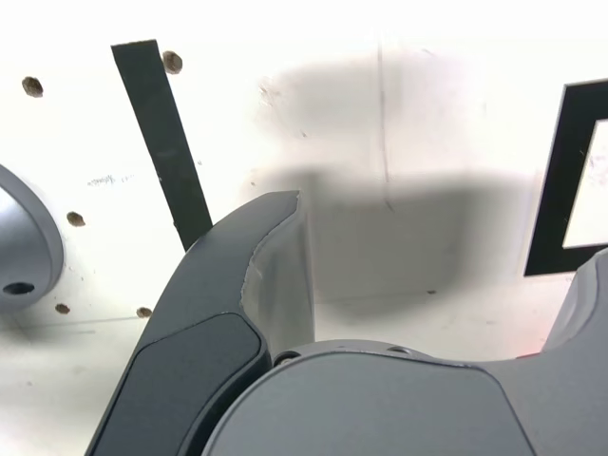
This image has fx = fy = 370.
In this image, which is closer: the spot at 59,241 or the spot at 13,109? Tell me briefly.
The spot at 13,109.
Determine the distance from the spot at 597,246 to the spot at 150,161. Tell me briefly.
242 millimetres
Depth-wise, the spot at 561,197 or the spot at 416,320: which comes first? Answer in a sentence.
That's the spot at 561,197.
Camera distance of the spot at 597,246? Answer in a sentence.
It's 203 millimetres away.
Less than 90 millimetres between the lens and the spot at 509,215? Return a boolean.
False
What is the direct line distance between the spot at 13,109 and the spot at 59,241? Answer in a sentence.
That's roughly 70 millimetres.
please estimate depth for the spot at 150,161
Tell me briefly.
180 millimetres or so.
